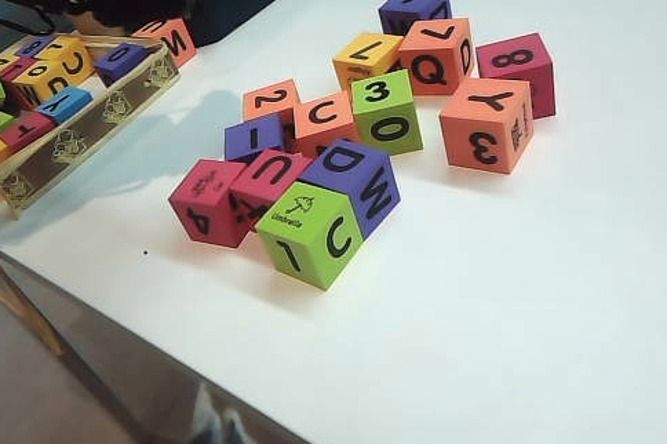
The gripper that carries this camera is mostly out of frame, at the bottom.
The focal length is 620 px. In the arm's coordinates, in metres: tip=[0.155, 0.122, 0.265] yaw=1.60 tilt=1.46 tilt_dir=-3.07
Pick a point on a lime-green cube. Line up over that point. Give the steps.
Lime-green cube: pixel (385, 112)
Where the gripper would land: below the picture
Error right in the picture ≈ 0.026 m
Error up in the picture ≈ 0.387 m
Picture right, in the arm's axes = (cos(yaw), sin(yaw)) = (cos(1.60), sin(1.60)) = (-0.029, 1.000)
Picture up, in the arm's axes = (-sin(yaw), cos(yaw)) = (-1.000, -0.029)
Move = error right · picture right + error up · picture up = 0.026 · (-0.029, 1.000) + 0.387 · (-1.000, -0.029) = (-0.388, 0.015) m
Goal = tip + move = (0.155, 0.122) + (-0.388, 0.015) = (-0.233, 0.137) m
Length of the move = √((-0.388)² + 0.015²) = 0.388 m
Already lined up (within 0.02 m)? 0.388 ≥ 0.02, so no
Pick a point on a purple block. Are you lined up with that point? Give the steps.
Purple block: pixel (357, 170)
Where the gripper would land: below the picture
Error right in the picture ≈ -0.002 m
Error up in the picture ≈ 0.316 m
Picture right, in the arm's axes = (cos(yaw), sin(yaw)) = (cos(1.60), sin(1.60)) = (-0.029, 1.000)
Picture up, in the arm's axes = (-sin(yaw), cos(yaw)) = (-1.000, -0.029)
Move = error right · picture right + error up · picture up = -0.002 · (-0.029, 1.000) + 0.316 · (-1.000, -0.029) = (-0.316, -0.011) m
Goal = tip + move = (0.155, 0.122) + (-0.316, -0.011) = (-0.161, 0.111) m
Length of the move = √((-0.316)² + (-0.011)²) = 0.316 m
Lined up (within 0.02 m)? 0.316 ≥ 0.02, so no
